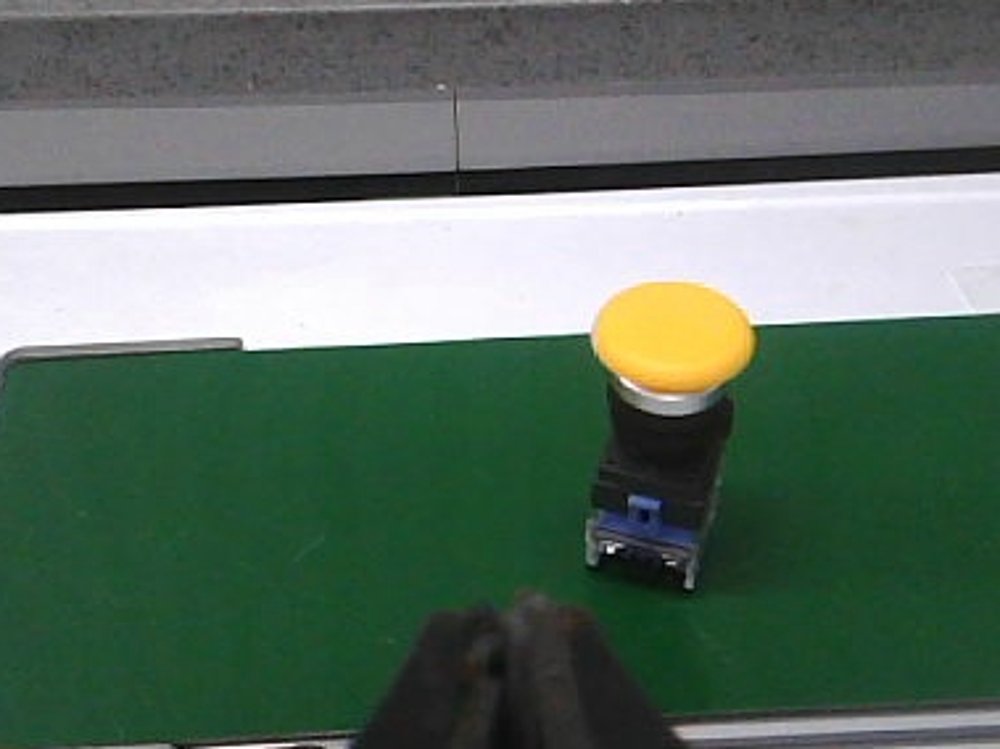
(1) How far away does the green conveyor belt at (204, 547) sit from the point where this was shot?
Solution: 35.5 centimeters or so.
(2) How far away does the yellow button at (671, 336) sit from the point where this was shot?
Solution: 29.8 centimeters or so.
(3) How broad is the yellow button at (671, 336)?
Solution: It's about 3.7 centimeters across.
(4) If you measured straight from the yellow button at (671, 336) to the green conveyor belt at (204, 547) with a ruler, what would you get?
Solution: About 14.4 centimeters apart.
